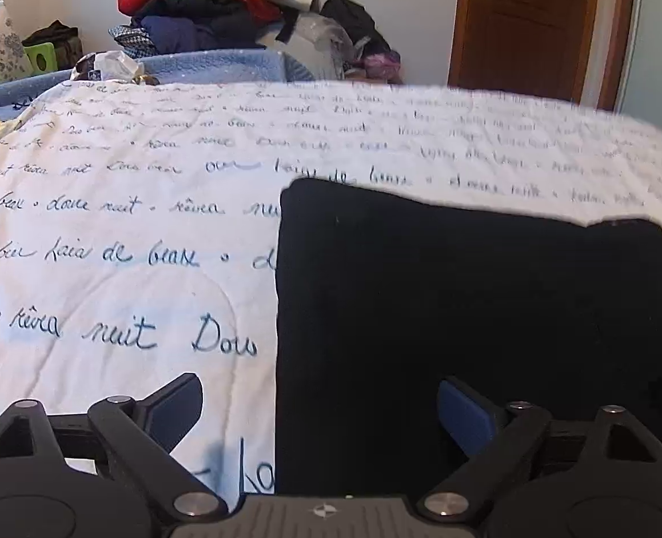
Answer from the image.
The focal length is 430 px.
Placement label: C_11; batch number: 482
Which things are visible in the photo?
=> Gripper, black cloth, white printed sheet, pile of clothes, door, green object
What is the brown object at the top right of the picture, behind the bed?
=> It is a brown wooden door.
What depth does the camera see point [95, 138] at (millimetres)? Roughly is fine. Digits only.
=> 443
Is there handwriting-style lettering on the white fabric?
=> Yes, there is.
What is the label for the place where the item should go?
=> C_11
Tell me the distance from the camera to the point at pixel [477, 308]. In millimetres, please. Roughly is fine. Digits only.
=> 200
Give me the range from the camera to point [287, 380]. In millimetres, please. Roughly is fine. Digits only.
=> 166
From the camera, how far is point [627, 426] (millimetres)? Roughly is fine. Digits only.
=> 76
